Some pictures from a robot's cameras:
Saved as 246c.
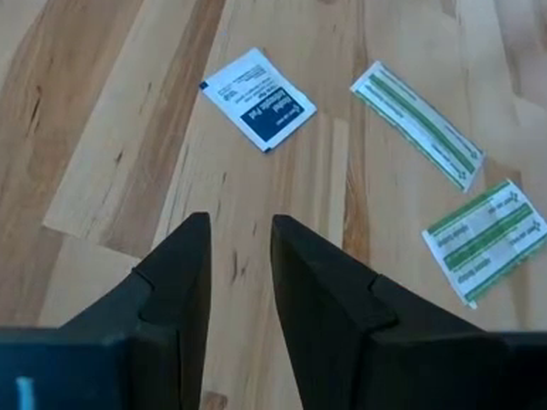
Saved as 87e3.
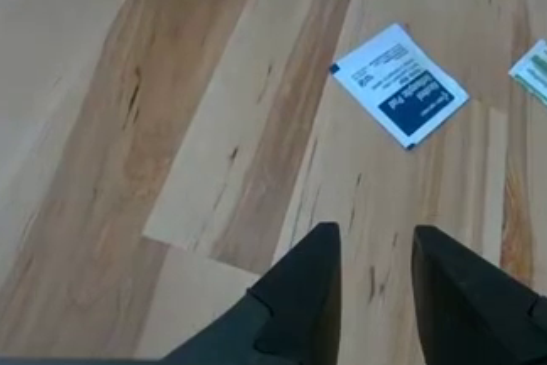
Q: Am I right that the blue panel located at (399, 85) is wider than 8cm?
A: No.
